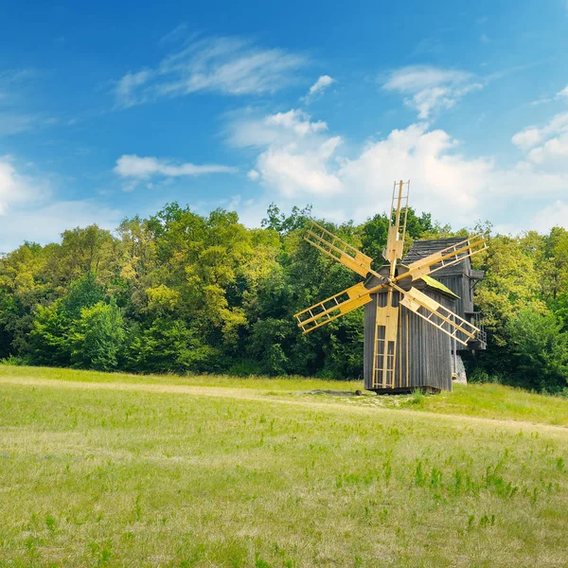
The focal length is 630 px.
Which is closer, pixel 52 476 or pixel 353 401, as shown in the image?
pixel 52 476

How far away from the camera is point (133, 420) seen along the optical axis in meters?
18.2

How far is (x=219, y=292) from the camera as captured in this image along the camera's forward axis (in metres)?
55.9

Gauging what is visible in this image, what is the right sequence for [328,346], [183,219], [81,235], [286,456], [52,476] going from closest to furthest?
[52,476], [286,456], [328,346], [183,219], [81,235]

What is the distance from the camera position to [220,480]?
10.6 meters

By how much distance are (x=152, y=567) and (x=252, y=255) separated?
53.0 meters

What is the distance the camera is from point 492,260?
2015 inches

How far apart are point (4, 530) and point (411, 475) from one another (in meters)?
6.96

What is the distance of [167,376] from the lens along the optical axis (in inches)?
1866

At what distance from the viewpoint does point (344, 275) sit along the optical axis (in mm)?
52562

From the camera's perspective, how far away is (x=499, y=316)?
49.3 meters

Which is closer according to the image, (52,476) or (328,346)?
(52,476)

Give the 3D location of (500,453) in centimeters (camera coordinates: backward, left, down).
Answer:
(-1441, -497, 390)

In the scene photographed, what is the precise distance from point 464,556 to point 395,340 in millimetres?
25252

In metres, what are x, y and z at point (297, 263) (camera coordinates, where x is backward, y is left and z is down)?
(-54.84, -1.20, -1.78)

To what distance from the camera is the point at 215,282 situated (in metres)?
57.6

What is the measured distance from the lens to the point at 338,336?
5134cm

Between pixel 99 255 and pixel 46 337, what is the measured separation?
14568 mm

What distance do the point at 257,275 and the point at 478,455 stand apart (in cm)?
4370

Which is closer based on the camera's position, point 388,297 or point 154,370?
point 388,297

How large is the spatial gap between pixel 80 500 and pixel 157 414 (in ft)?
34.4

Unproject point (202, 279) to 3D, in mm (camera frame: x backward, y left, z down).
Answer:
(-57094, 7450, -388)

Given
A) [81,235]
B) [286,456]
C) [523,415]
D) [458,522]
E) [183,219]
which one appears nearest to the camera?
[458,522]
